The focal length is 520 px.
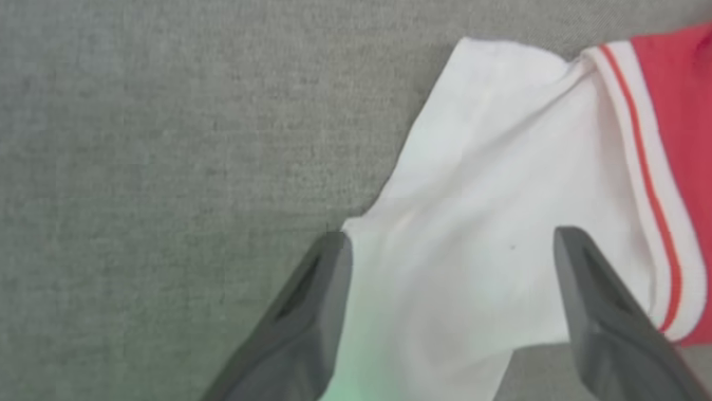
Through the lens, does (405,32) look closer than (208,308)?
No

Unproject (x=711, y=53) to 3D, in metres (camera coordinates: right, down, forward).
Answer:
(0.125, -0.052, 0.160)

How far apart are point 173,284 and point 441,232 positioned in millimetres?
67

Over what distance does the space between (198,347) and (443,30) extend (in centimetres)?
12.3

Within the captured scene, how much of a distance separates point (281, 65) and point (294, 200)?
43 mm

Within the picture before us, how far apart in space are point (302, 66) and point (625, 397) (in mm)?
128

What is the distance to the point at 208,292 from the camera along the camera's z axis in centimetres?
13.7

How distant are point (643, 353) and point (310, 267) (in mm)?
54

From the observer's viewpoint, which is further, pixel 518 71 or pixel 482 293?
pixel 518 71

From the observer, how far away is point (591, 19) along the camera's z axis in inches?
7.67

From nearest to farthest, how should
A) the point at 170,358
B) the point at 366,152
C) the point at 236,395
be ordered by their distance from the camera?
1. the point at 236,395
2. the point at 170,358
3. the point at 366,152

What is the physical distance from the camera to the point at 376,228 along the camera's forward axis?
14.5 centimetres

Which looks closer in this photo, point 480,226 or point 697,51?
point 480,226

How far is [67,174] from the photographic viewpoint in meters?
0.14

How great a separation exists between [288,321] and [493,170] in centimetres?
8.3

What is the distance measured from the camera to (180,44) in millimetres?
158

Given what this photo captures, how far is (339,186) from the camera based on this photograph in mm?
151

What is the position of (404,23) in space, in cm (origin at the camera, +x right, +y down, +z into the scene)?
(1.6, -6.1, 17.5)

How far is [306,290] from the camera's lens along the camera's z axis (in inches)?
3.48

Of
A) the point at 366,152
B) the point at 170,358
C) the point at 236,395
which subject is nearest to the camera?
the point at 236,395

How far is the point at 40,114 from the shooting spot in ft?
0.47

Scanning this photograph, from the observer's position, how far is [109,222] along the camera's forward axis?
139mm

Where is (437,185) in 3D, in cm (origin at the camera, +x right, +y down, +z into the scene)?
(2.4, -0.4, 15.3)
